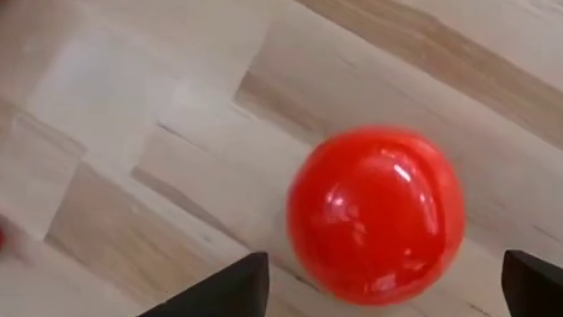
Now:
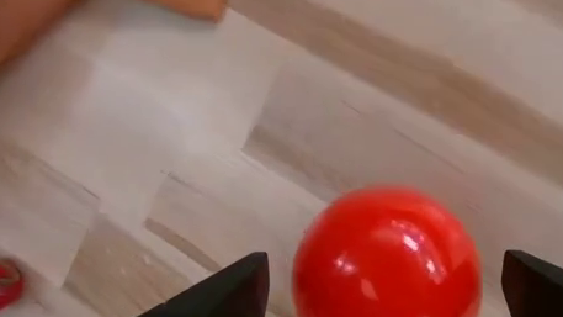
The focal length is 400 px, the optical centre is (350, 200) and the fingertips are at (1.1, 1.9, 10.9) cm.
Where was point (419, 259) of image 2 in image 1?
[411, 188]
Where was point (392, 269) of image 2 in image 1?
[384, 198]
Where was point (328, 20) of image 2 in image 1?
out of view
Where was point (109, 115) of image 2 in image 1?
[95, 64]
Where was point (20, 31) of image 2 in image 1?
out of view
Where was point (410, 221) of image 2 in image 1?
[403, 152]
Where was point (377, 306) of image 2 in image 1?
[369, 233]
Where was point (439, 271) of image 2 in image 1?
[428, 202]
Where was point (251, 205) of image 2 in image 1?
[242, 154]
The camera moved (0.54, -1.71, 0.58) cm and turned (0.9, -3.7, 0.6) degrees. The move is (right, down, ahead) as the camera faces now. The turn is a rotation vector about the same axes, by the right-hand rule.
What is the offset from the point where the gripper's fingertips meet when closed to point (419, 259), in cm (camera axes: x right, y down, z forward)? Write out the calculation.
In image 1: (411, 188)
Lens distortion: small
Corrected for the turn = (411, 188) rotated by (-0.9, 3.7, -0.6) degrees = (438, 193)
Disparity in y = 193 - 259 = -66 px
Pixels from centre = 193 - 200 = -7 px
Depth = (focal length * move down - pixels from centre * move ahead) / disparity = (400 * (-1.71) - (-7) * 0.58) / (-66) = (-684 - (-4.06)) / (-66) = -679.94 / (-66) = 10.3 cm
Right of the camera = (x - centre x) * depth / focal length = (419 - 350) * 10.3 / 400 = 1.8 cm
Down from the camera = (y - centre y) * depth / focal length = (259 - 200) * 10.3 / 400 = 1.5 cm
Offset = (right, down, depth) - fingertips = (1.8, 1.5, 10.3) - (1.1, 1.9, 10.9) = (0.7, -0.4, -0.6) cm
Between the fingers? yes
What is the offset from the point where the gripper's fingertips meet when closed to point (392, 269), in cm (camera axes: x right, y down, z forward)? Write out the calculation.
In image 1: (384, 198)
Lens distortion: small
Corrected for the turn = (384, 198) rotated by (-0.9, 3.7, -0.6) degrees = (410, 204)
Disparity in y = 204 - 269 = -65 px
Pixels from centre = 204 - 200 = 4 px
Depth = (focal length * move down - pixels from centre * move ahead) / disparity = (400 * (-1.71) - 4 * 0.58) / (-65) = (-684 - 2.32) / (-65) = -686.32 / (-65) = 10.6 cm
Right of the camera = (x - centre x) * depth / focal length = (392 - 350) * 10.6 / 400 = 1.1 cm
Down from the camera = (y - centre y) * depth / focal length = (269 - 200) * 10.6 / 400 = 1.8 cm
Offset = (right, down, depth) - fingertips = (1.1, 1.8, 10.6) - (1.1, 1.9, 10.9) = (0.0, -0.1, -0.3) cm
Between the fingers? yes
